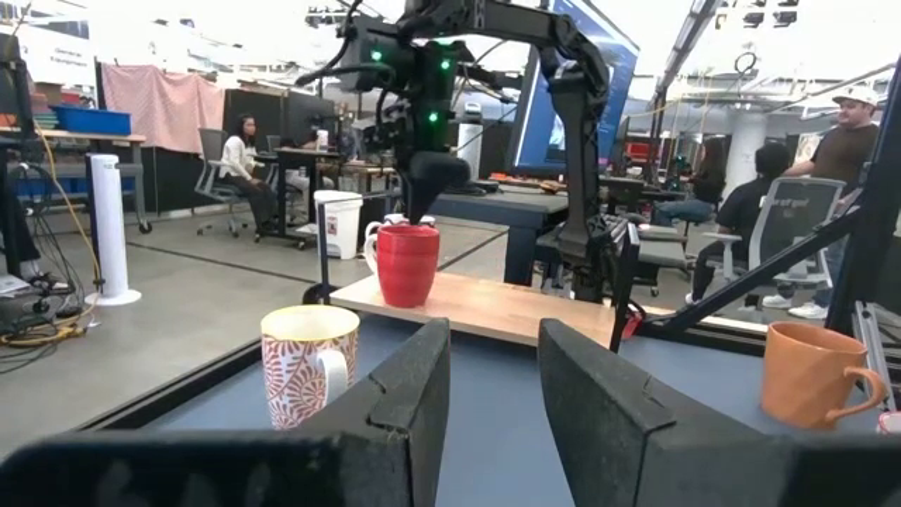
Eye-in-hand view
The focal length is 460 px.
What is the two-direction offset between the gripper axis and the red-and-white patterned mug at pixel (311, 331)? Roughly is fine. left by 0.13 metres and down by 0.13 metres
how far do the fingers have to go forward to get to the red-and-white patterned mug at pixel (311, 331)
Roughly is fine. 0.24 metres
